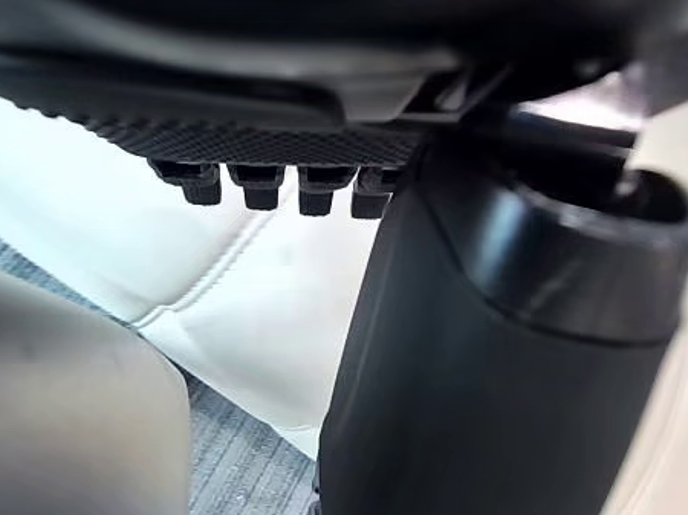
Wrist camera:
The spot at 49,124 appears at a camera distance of 21.9 cm.
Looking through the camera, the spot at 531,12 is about 4.3 cm away.
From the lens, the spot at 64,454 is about 10.9 cm away.
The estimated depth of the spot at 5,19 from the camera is 4.4 cm.
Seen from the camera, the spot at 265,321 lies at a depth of 27.4 cm.
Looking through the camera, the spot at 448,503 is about 5.5 cm away.
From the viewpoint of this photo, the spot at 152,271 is 25.7 cm away.
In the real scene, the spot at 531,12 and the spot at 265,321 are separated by 24.8 cm, point to point.
